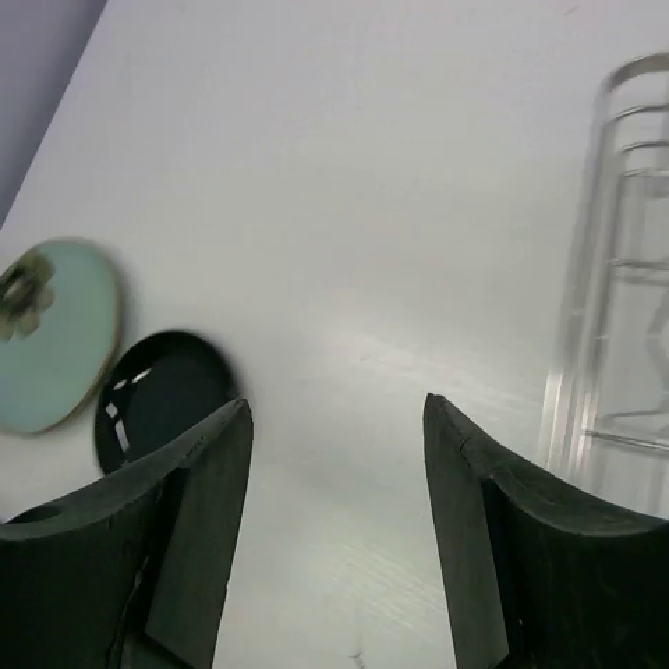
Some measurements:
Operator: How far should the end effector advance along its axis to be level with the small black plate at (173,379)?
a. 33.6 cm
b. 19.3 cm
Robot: b
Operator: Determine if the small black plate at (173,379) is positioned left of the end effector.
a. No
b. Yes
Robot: b
